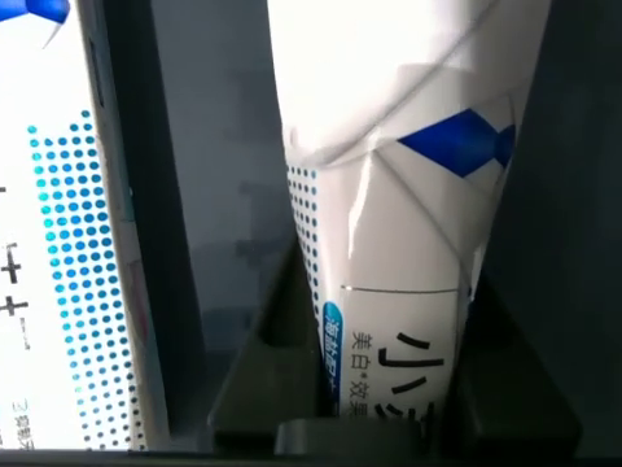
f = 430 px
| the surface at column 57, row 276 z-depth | 85 mm |
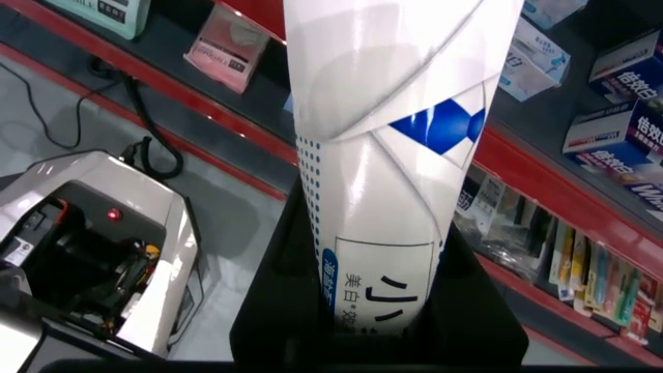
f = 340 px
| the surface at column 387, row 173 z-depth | 61 mm |
